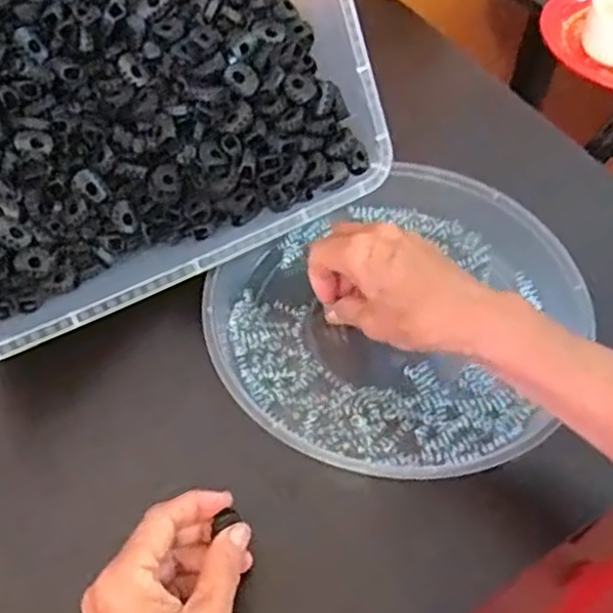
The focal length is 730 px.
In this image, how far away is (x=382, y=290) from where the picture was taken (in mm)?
418

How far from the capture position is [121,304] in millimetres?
417

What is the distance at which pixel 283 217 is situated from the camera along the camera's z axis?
455 mm

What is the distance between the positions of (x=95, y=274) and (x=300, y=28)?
200 millimetres

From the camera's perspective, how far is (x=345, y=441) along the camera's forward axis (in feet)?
1.408

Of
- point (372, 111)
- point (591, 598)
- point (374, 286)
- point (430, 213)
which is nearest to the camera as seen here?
point (374, 286)

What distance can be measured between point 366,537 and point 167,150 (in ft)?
0.936

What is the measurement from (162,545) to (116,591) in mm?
31

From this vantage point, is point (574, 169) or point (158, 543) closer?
point (158, 543)

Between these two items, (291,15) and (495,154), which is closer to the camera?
(291,15)

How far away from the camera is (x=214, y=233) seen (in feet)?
1.503

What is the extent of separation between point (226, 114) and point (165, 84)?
0.141ft

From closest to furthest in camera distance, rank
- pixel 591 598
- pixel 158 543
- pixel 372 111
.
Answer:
pixel 158 543 < pixel 372 111 < pixel 591 598

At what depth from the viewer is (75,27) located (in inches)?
17.64

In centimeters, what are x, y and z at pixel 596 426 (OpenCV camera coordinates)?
(14.2, 5.9, 36.0)

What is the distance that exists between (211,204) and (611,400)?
0.845ft

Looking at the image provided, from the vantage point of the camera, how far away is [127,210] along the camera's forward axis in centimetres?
45.8

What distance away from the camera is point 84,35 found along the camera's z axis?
45.0 centimetres

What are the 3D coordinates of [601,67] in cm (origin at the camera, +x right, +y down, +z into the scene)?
(26.4, -21.4, 66.0)

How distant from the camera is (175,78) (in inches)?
18.09

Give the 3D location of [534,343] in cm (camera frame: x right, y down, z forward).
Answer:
(11.6, 1.9, 37.4)

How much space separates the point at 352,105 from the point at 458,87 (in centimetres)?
19.4

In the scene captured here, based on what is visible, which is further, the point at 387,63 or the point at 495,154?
the point at 387,63
